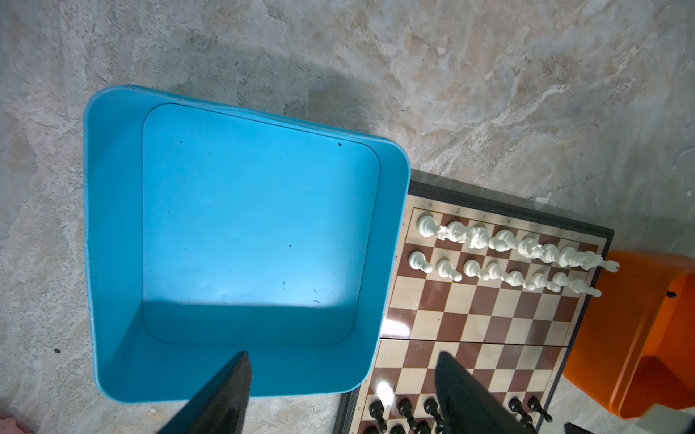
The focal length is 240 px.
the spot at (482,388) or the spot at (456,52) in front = the spot at (482,388)
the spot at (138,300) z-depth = 7.5 in
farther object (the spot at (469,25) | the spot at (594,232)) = the spot at (594,232)
